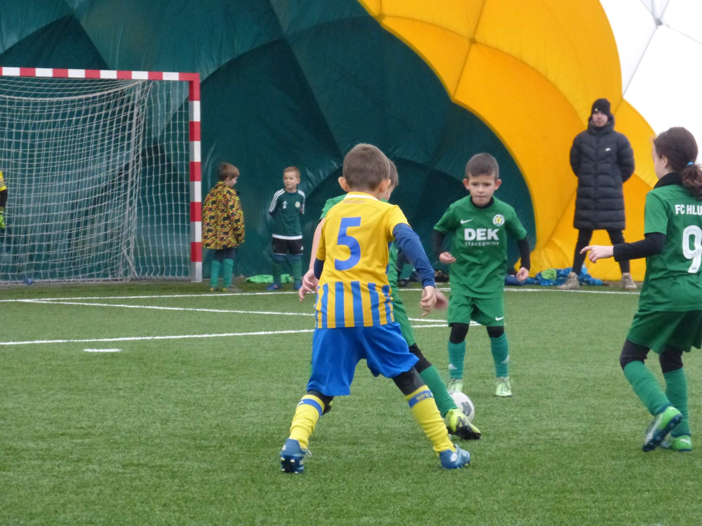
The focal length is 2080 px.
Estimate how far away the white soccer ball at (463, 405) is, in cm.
993.7
